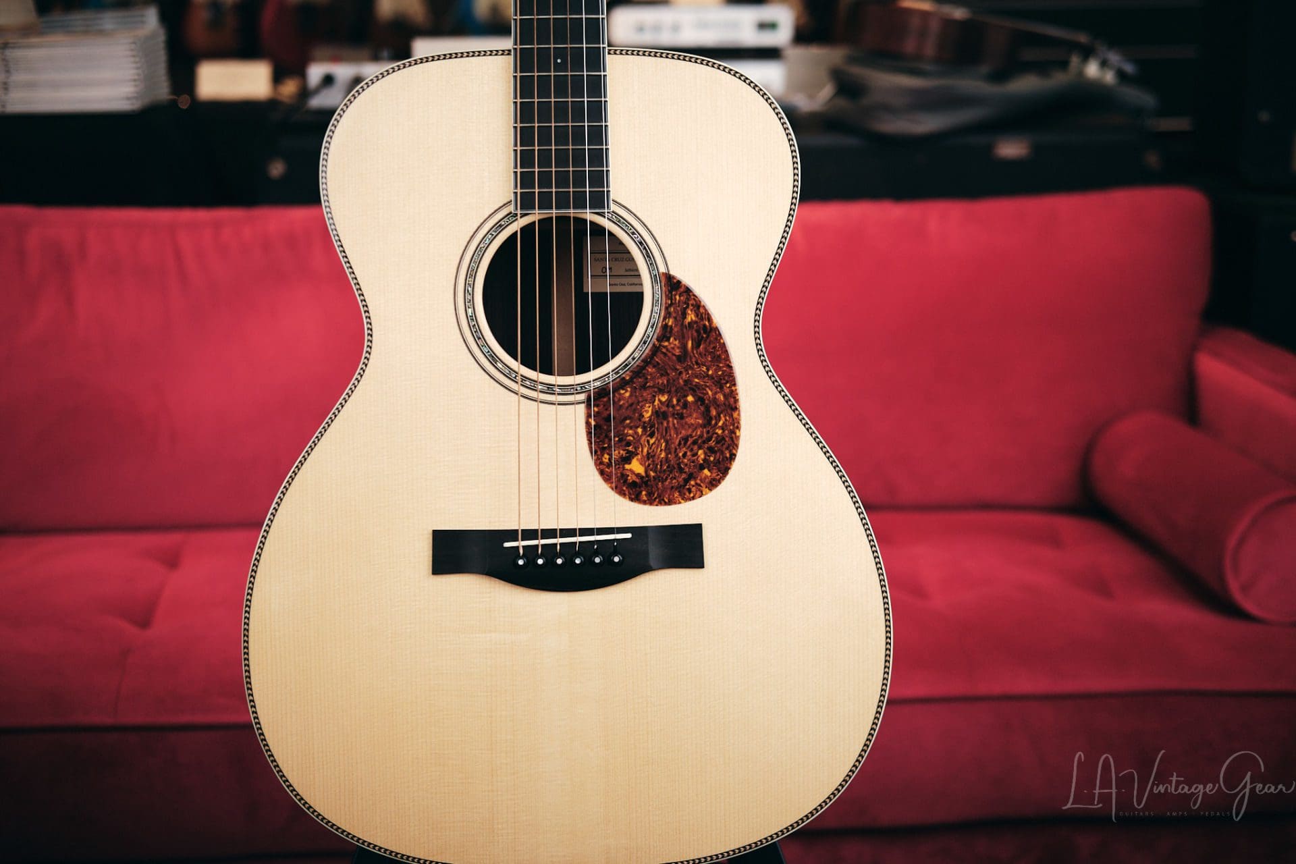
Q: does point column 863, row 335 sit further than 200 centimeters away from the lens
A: no
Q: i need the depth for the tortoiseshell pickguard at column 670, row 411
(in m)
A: The camera is 0.858 meters from the tortoiseshell pickguard at column 670, row 411.
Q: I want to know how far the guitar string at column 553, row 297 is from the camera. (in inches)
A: Its depth is about 34.0 inches.
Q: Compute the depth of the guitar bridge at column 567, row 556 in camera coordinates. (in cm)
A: Estimated at 84.5 centimeters.
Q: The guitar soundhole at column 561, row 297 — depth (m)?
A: Maybe 0.864 meters.
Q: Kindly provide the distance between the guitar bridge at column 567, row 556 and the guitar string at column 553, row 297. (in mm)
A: I'd say 162 millimeters.
